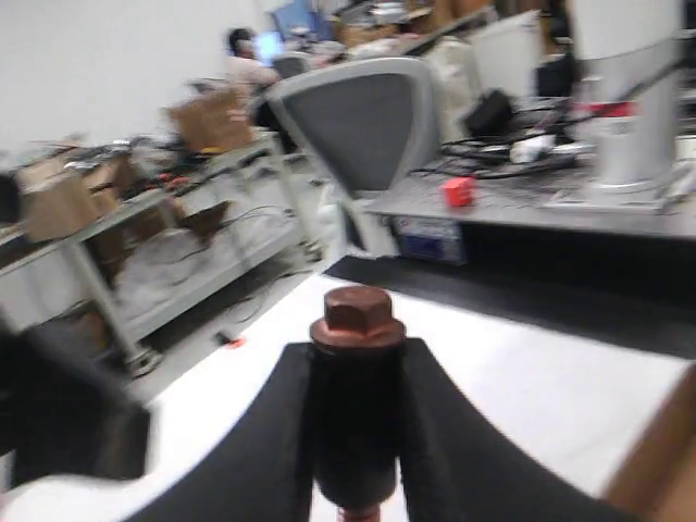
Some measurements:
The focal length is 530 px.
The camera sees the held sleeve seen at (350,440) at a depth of 111 mm.
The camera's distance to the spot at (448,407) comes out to 92 mm.
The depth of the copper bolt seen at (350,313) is 109 mm.
